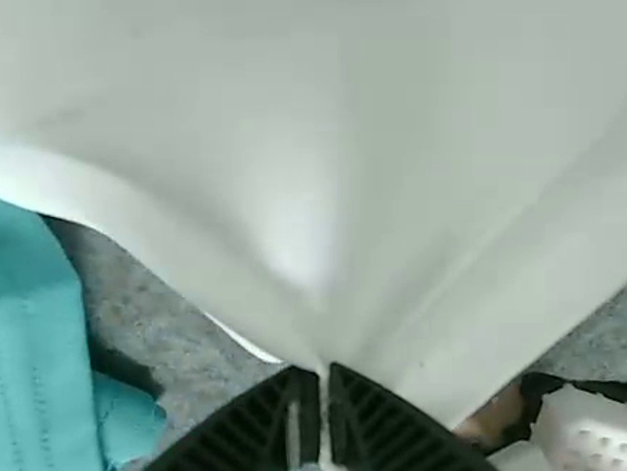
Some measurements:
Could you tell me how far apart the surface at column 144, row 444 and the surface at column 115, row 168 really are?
~7.7 centimetres
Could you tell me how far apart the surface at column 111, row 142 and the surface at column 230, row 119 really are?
~2.3 centimetres
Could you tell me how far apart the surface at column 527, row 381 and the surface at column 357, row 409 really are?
~11.3 centimetres
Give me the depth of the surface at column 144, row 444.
~16.6 centimetres
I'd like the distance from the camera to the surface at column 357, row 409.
~11.4 centimetres
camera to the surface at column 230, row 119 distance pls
~13.0 centimetres
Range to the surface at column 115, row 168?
~12.6 centimetres
